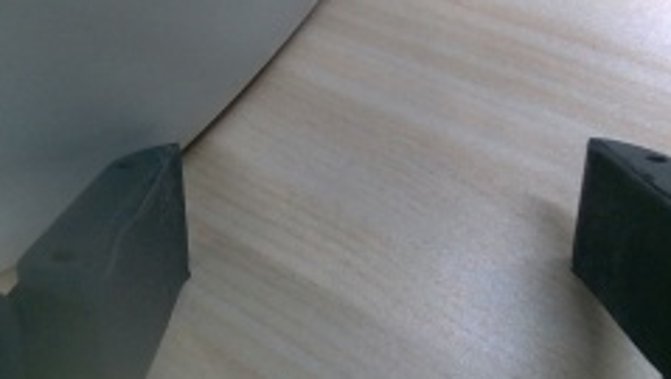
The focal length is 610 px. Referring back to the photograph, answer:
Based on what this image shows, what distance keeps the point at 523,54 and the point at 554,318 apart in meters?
0.057

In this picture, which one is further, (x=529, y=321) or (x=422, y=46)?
(x=422, y=46)

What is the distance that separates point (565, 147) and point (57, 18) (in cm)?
9.5

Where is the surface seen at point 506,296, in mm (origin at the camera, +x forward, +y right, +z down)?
(109, 30, 19)

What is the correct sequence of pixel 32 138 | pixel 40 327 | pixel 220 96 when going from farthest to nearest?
pixel 220 96 → pixel 32 138 → pixel 40 327

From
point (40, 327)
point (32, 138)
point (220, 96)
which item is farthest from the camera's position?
point (220, 96)

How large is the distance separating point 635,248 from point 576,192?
40 millimetres

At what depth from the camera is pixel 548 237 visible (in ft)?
0.373

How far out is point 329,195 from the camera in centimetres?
11.8

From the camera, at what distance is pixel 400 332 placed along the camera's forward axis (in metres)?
0.107

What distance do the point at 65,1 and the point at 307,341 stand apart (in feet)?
0.218

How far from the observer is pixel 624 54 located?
0.432 ft

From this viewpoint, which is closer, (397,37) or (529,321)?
(529,321)

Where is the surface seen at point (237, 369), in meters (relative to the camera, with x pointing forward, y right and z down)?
(0.104, -0.016, 0.030)

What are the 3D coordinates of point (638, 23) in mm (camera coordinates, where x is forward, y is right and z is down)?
(135, 68, -37)

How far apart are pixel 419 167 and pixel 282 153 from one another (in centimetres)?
2.7

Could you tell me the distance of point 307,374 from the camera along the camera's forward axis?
4.10 inches

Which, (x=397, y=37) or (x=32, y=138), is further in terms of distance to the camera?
(x=397, y=37)

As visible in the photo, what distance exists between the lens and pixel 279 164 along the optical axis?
0.121m

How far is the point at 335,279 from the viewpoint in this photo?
111mm

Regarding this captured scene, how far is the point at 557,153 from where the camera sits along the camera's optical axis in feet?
0.397

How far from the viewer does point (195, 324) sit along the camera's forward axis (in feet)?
0.353

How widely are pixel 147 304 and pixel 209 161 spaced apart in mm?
46
